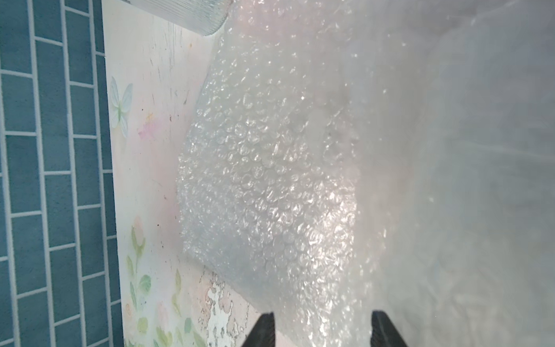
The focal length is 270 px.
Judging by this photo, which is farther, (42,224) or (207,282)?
(42,224)

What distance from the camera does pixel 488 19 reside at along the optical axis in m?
0.116

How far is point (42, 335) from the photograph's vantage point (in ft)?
1.717

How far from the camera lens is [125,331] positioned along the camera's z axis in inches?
21.84

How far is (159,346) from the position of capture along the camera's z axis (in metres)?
0.443

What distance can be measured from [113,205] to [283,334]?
0.500 meters

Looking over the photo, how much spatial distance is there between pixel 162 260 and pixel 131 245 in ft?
0.393

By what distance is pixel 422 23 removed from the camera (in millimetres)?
136

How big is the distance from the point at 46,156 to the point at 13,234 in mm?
125

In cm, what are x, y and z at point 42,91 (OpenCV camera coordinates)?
(-40.2, -13.3, 52.8)

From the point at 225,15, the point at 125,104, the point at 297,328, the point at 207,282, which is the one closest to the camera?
the point at 297,328

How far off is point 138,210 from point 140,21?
26.9 centimetres

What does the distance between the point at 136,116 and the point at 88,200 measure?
0.220 m

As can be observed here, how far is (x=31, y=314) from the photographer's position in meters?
0.514

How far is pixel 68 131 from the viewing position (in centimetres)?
55.1

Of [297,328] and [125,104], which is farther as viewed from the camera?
[125,104]

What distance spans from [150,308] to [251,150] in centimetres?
37.3

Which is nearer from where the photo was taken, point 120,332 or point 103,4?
point 103,4

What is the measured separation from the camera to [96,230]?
1.894 feet

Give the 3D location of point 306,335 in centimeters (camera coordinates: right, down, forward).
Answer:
(2.4, 11.9, 21.1)

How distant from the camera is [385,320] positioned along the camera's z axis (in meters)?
0.084

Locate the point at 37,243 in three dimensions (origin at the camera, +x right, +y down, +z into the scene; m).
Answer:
(-0.402, 0.111, 0.520)

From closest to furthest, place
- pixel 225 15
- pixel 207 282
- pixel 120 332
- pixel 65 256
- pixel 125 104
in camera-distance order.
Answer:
pixel 225 15, pixel 207 282, pixel 125 104, pixel 65 256, pixel 120 332
